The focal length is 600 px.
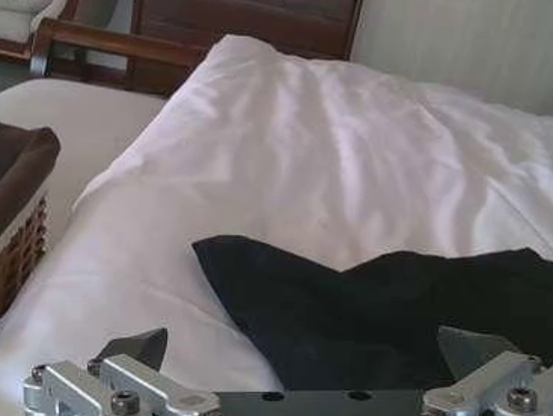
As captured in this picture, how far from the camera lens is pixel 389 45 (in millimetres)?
3515

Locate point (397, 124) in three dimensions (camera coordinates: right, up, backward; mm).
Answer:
(203, 141, -1003)

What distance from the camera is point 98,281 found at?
1.135ft

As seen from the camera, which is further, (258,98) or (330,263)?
(258,98)

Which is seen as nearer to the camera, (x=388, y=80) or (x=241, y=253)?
(x=241, y=253)

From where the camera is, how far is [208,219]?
1.581 ft

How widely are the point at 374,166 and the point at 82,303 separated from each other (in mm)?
524

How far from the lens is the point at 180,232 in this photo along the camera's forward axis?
0.437 m

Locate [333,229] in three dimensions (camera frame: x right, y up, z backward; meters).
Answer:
(0.056, -0.021, -0.582)

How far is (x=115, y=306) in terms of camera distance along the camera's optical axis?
1.083 ft

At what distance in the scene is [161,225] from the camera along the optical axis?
0.437 metres

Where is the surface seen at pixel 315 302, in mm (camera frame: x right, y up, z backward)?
(25, -61, -385)

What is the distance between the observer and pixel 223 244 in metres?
0.398

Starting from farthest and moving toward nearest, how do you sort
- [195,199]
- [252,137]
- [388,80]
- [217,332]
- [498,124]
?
[388,80]
[498,124]
[252,137]
[195,199]
[217,332]

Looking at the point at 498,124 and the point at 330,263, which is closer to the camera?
the point at 330,263

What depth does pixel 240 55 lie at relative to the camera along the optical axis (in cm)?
135.9

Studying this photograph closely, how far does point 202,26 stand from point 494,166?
2358mm

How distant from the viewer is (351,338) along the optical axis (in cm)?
37.1

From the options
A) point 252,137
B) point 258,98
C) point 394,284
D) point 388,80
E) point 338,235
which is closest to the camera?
point 394,284

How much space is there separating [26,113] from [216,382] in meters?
1.100

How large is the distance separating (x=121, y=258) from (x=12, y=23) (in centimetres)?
275.9

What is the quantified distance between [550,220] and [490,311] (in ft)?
1.026

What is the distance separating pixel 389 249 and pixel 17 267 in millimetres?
332
